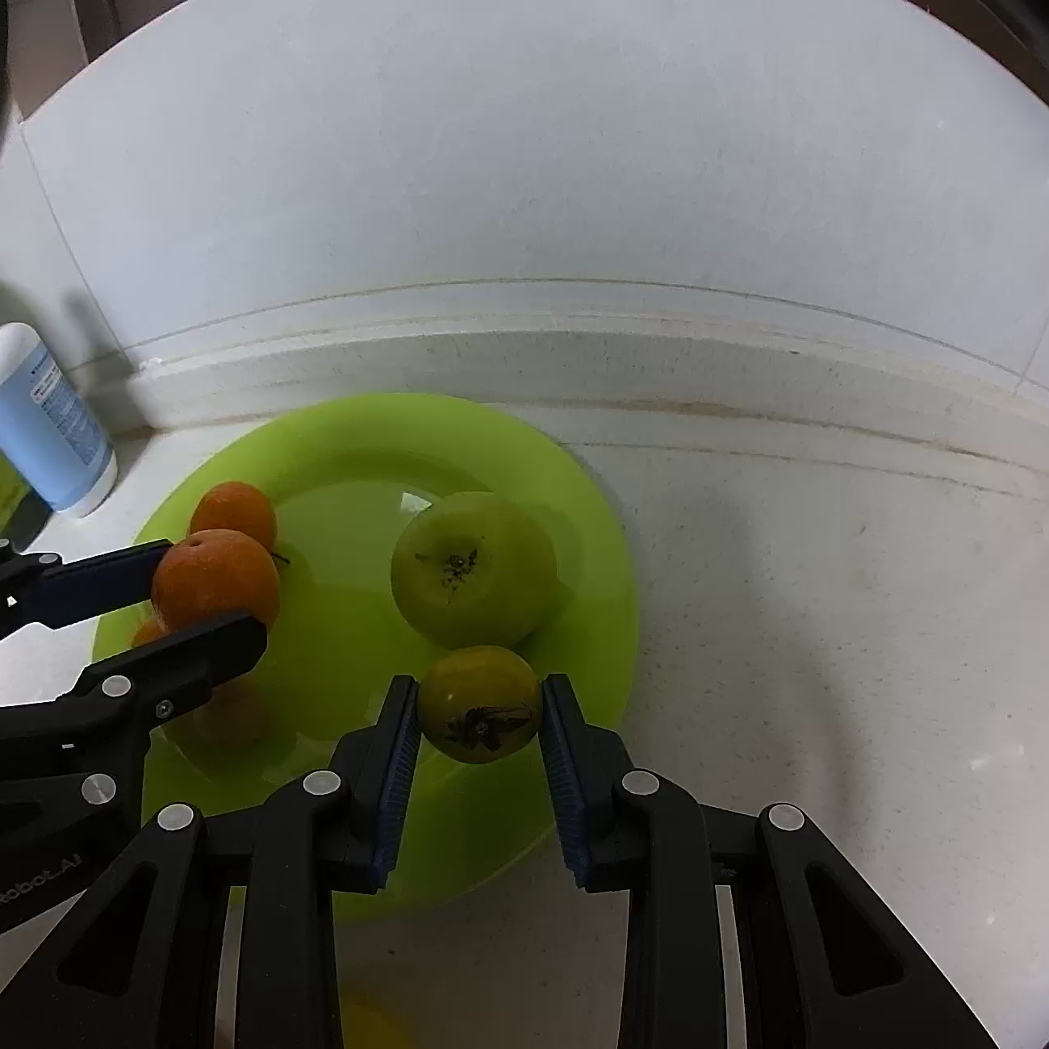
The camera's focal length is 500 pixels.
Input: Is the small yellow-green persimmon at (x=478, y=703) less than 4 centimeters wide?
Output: Yes
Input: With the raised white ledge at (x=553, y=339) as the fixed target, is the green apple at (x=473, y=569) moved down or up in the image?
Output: Up
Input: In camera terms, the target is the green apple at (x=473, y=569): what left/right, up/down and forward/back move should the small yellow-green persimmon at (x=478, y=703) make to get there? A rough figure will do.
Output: 0 centimeters left; 3 centimeters up; 3 centimeters forward
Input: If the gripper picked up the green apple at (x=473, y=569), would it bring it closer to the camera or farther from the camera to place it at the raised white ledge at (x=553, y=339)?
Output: Farther
